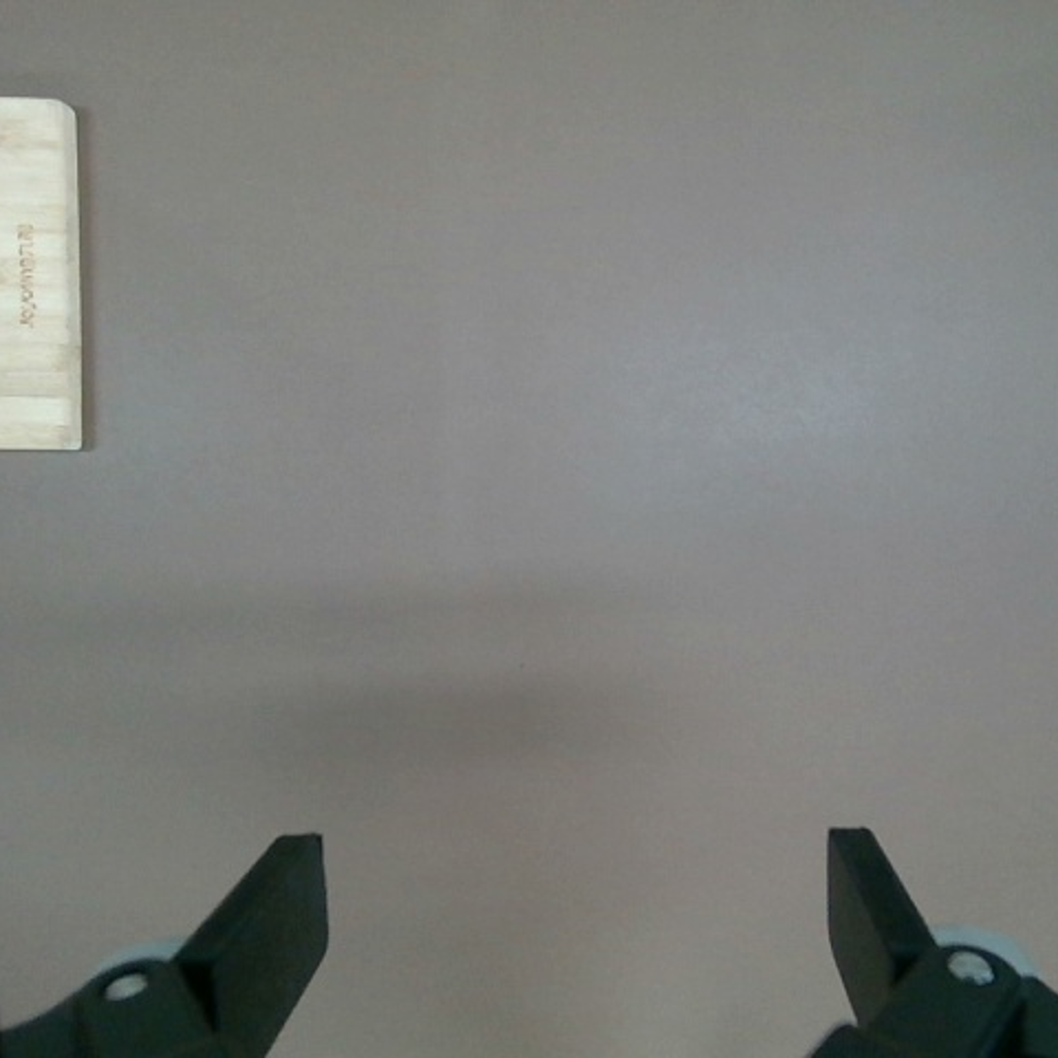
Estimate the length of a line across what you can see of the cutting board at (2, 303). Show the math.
Actual size ≈ 23.9 cm
Endpoints: (2, 98), (2, 448)
Size in pixels = 448 − 98 = 350 px
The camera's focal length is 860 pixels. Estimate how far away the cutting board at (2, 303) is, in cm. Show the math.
Depth = focal length × actual size ÷ size in pixels = 860 × 23.9 ÷ 350 = 58.7 cm
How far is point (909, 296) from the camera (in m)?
0.607
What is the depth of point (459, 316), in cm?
60.5
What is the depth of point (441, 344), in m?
0.606
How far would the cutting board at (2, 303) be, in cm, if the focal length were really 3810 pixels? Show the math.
Depth = focal length × actual size ÷ size in pixels = 3810 × 23.9 ÷ 350 = 260.2 cm
